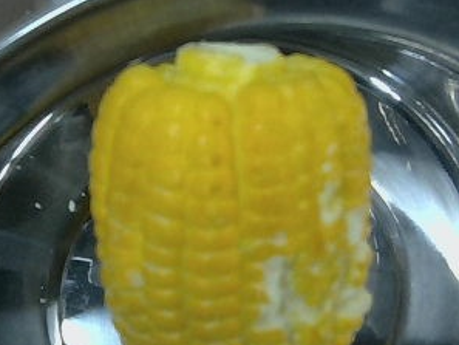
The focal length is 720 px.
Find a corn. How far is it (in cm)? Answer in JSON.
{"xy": [231, 150], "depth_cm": 11.8}
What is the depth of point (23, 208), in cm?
24.5
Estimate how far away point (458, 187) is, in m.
0.251
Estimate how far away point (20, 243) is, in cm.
24.8
